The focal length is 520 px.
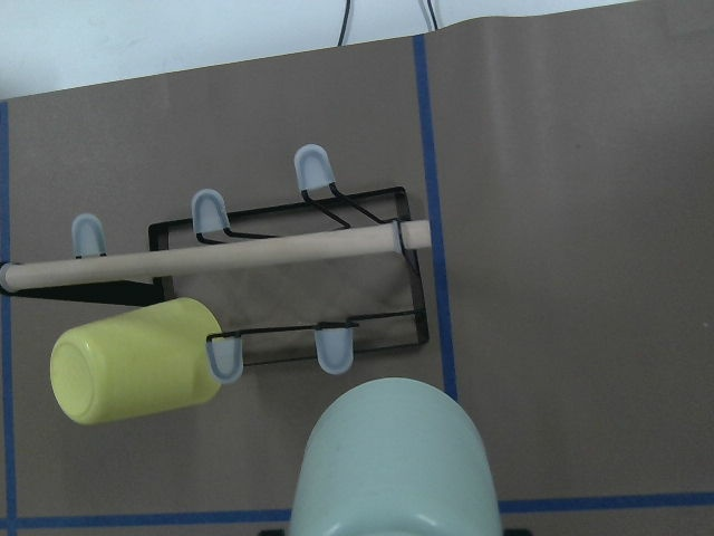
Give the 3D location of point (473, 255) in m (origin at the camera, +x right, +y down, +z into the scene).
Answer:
(0.096, -0.012, 0.428)

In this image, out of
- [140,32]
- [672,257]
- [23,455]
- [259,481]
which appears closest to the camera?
[672,257]

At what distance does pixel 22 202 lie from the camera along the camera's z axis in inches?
19.40

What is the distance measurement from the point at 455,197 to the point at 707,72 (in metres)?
0.221

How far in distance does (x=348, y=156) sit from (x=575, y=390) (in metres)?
0.267

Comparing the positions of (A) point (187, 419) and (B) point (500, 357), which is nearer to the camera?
(B) point (500, 357)

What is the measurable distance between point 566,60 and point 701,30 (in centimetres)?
10.7

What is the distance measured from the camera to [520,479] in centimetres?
41.0

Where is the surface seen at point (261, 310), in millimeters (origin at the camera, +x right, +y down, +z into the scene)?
(-83, 36, 451)

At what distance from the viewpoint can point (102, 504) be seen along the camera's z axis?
459 mm

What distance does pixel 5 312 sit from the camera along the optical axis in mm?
487

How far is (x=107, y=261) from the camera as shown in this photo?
0.920 feet

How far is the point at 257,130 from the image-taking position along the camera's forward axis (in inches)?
18.29

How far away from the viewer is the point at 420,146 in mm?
442

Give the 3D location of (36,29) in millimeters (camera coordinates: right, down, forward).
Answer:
(-369, -277, 592)

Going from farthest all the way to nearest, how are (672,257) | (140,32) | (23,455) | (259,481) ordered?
(140,32) > (23,455) > (259,481) > (672,257)

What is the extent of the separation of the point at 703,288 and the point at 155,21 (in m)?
0.598

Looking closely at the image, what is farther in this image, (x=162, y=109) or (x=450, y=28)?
(x=162, y=109)

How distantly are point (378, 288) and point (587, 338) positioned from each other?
17.1cm

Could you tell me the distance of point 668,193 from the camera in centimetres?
40.9

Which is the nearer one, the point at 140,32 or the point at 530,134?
the point at 530,134

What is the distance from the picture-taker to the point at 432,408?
168 mm

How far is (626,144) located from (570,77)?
0.234ft
